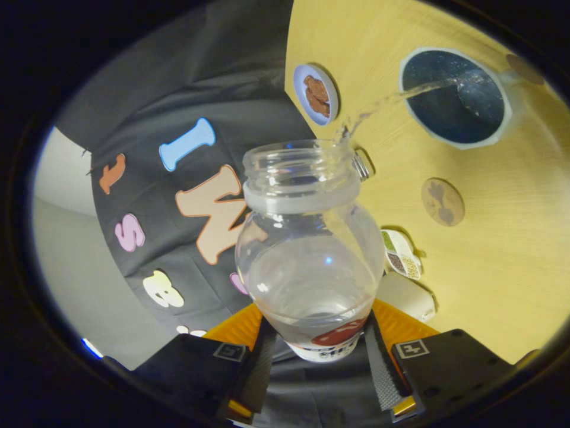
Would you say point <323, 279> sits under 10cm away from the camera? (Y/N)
Y
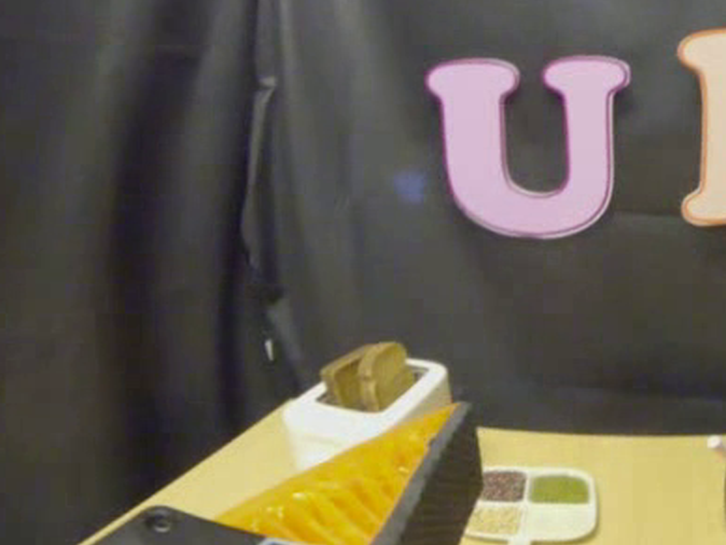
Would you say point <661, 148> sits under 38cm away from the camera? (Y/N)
N
